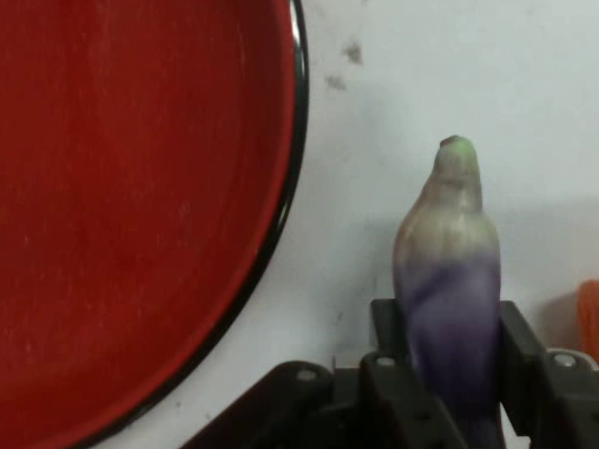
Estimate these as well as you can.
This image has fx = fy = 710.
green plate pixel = not in the image
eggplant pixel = (452, 295)
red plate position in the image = (92, 189)
